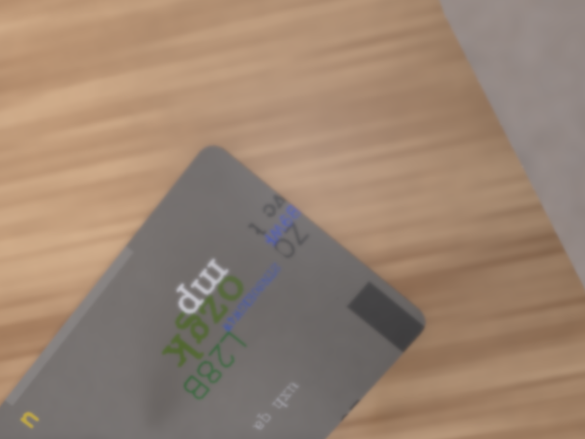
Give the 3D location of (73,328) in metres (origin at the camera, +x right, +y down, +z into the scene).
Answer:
(-0.043, 0.021, 0.107)

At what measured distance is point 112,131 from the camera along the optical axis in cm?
10.2

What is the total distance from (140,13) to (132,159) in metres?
0.026

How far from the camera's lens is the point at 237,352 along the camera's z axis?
0.106m

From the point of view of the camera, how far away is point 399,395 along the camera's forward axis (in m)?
0.106

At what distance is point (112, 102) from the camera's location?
101mm

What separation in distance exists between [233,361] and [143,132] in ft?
0.154

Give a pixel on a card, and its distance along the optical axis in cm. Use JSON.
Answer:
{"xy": [206, 344], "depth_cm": 10.6}

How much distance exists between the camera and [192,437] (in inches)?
4.29

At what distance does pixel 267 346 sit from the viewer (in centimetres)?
10.5

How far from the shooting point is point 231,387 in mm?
107

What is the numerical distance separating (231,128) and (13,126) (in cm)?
4.1

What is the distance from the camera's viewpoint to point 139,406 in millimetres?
109

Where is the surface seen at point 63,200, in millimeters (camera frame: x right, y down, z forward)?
(-43, -4, 104)

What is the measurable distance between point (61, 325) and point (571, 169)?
0.313 ft
